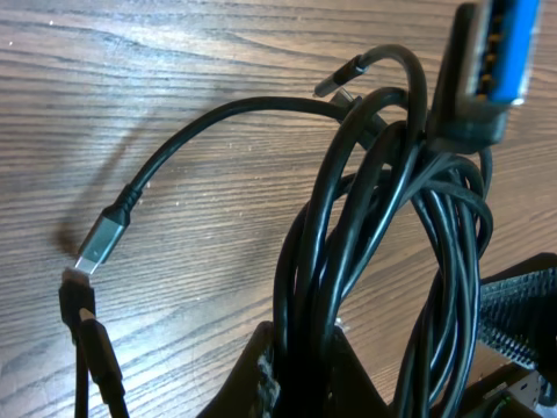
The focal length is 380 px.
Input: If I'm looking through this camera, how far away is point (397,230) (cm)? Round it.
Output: 32 cm
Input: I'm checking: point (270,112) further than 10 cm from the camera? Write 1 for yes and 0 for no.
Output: 1
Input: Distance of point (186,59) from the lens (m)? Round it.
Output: 0.21 m
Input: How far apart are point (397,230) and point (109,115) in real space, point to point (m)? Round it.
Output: 0.23 m
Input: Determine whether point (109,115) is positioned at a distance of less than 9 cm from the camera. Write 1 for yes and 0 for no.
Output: 0
